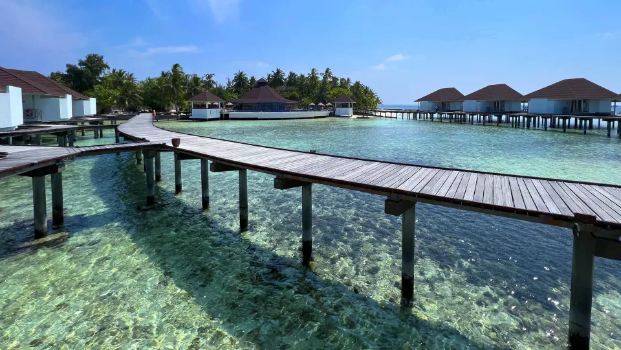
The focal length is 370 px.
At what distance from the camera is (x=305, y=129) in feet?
149

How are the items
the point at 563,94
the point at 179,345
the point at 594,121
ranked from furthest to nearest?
the point at 594,121 > the point at 563,94 > the point at 179,345

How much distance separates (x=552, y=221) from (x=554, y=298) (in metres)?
2.56

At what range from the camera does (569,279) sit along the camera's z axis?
738cm

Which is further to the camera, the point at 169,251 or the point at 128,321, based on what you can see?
the point at 169,251

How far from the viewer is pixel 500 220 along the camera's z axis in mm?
10977

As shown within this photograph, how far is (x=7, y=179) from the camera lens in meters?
15.9

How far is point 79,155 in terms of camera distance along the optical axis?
1091cm

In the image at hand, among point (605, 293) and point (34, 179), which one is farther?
point (34, 179)

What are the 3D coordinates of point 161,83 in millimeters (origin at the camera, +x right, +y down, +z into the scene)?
(-27436, -16843, 67562)

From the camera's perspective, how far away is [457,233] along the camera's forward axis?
9.93 metres

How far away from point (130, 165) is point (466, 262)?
57.4 ft

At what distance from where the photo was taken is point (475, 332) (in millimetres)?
5730

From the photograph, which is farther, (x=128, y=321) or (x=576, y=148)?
(x=576, y=148)

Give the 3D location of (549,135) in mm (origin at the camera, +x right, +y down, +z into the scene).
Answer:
(24778, -4057, 38062)

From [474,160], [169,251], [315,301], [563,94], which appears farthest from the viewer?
[563,94]

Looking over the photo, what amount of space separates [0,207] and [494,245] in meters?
14.5

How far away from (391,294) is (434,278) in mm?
1186

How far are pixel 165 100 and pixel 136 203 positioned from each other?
6100 cm

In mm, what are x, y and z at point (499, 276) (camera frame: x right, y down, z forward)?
(3867, 2069, 7504)

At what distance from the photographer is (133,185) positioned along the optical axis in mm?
15094

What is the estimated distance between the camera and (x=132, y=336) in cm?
554

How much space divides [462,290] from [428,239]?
264 centimetres
